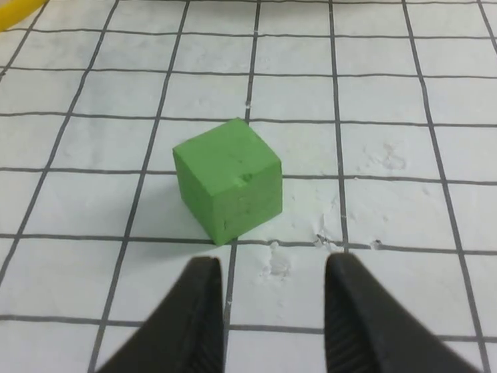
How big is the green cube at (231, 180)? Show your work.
Physical span ≈ 4.4 cm
Endpoints: (204, 132), (257, 226)
Span in pixels = √((257 - 204)² + (226 - 132)²) = 108 px
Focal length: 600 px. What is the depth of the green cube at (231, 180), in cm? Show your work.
Distance = focal length × physical span / span in pixels = 600 × 4.4 / 108 = 24.4 cm
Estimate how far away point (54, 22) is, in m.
0.371
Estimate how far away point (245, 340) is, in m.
0.217
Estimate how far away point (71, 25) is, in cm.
36.8
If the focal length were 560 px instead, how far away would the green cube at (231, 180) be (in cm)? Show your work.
Distance = focal length × physical span / span in pixels = 560 × 4.4 / 108 = 22.8 cm
